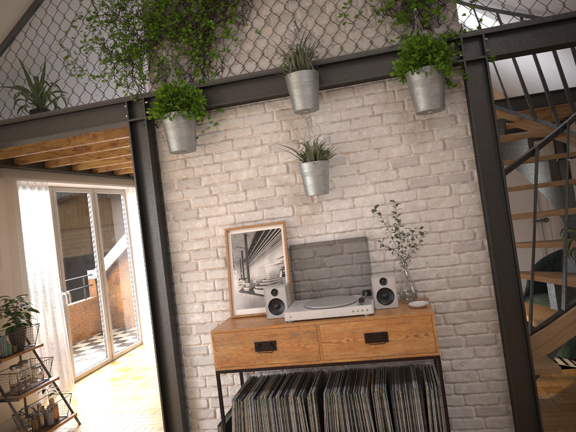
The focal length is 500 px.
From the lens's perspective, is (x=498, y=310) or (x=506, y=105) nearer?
(x=498, y=310)

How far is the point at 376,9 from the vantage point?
3.06 metres

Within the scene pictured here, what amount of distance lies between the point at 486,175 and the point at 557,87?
13.0 ft

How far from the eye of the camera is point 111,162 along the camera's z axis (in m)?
5.50

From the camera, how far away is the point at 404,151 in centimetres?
314

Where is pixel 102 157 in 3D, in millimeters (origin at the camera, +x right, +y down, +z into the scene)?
(-1866, -379, 5018)

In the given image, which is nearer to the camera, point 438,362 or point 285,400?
point 438,362

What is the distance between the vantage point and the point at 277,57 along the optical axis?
3314mm

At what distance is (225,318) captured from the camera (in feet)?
11.0

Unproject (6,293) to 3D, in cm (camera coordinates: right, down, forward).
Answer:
(-258, 91, 457)

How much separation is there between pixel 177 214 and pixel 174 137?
567 mm

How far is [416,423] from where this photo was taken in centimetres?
268

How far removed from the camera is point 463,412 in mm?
3047

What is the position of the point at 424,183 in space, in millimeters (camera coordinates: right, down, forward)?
(856, -70, 3114)

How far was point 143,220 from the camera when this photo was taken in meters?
3.42

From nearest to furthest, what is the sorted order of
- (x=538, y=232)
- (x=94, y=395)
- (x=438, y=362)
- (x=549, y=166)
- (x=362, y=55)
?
(x=438, y=362) < (x=362, y=55) < (x=549, y=166) < (x=94, y=395) < (x=538, y=232)

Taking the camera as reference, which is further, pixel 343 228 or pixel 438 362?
pixel 343 228

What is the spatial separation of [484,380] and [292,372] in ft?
3.86

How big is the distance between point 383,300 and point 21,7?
3242 millimetres

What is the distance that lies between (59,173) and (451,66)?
4.29 metres

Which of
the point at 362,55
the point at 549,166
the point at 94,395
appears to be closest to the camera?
the point at 362,55

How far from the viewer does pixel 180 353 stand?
135 inches

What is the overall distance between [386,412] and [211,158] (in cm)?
190
